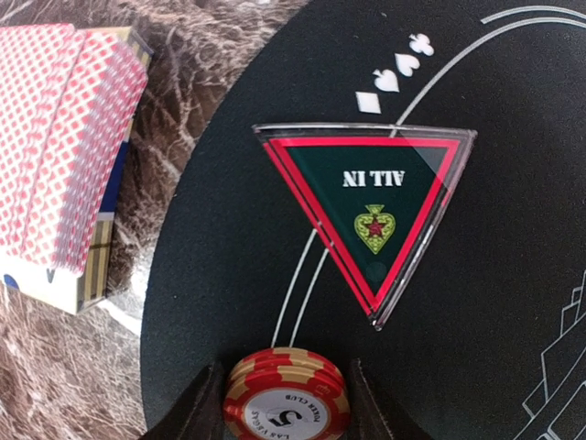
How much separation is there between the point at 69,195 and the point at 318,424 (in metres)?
0.096

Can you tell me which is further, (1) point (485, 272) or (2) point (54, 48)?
(1) point (485, 272)

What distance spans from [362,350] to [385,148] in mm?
65

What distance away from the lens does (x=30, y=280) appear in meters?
0.078

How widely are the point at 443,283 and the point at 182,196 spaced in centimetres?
9.0

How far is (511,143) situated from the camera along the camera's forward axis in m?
0.094

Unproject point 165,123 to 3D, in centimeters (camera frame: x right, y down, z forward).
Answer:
(-4.0, -3.2, 9.6)

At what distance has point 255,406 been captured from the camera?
3.23 inches

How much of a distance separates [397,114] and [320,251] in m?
0.051

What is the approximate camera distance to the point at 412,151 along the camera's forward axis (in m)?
0.090

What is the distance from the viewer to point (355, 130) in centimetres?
9.0

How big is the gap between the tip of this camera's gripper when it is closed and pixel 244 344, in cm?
1.8

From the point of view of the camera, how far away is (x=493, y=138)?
94 mm

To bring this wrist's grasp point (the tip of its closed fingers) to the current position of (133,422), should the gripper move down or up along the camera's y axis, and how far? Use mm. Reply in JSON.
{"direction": "down", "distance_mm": 30}

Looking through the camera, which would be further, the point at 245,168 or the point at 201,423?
the point at 245,168

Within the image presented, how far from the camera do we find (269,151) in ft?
0.303

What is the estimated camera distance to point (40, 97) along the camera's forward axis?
6.1 centimetres

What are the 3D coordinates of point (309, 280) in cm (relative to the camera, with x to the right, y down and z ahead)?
(0.8, 1.8, 9.5)

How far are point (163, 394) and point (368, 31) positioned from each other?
14.8 cm

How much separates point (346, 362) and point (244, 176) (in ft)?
0.226

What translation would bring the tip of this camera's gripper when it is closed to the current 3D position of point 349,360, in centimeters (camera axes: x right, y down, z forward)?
(2.1, -0.5, 0.2)

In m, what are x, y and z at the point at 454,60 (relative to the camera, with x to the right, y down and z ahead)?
(0.062, -0.059, 0.093)

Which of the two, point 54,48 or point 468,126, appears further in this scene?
point 468,126

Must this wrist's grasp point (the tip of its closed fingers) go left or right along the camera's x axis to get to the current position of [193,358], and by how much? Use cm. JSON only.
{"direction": "left", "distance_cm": 3.1}

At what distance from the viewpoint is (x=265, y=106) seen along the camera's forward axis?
0.306ft
